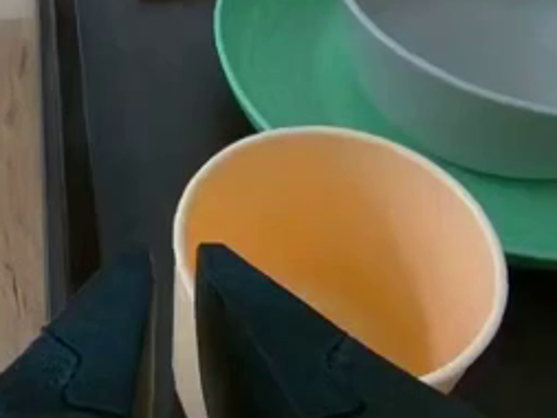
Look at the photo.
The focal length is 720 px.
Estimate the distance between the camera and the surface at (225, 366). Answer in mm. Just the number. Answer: 90
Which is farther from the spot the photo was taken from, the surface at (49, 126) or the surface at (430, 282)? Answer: surface at (49, 126)
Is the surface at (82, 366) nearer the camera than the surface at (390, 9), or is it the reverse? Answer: surface at (82, 366)
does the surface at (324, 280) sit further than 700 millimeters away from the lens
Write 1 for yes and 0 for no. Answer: 0
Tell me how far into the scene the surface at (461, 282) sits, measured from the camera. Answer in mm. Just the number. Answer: 220
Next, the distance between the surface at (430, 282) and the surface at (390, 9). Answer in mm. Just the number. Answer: 190
